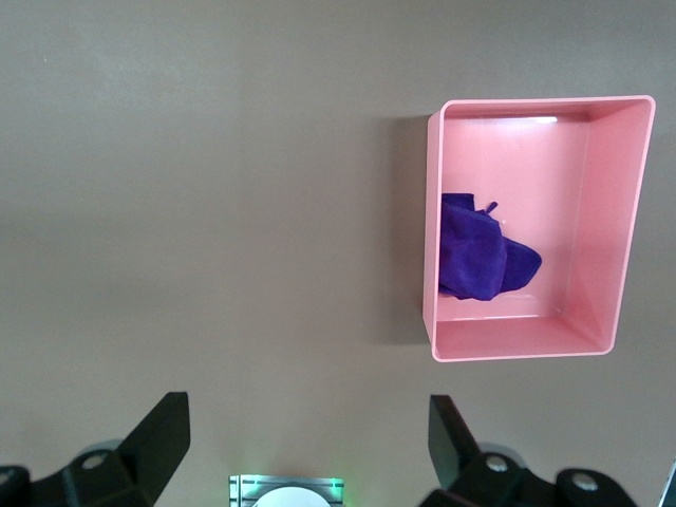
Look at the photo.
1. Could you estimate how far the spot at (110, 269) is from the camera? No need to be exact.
59 cm
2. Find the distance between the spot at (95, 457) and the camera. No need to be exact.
11 cm
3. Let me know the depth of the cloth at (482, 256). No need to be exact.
55 cm
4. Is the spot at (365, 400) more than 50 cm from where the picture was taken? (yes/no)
Yes
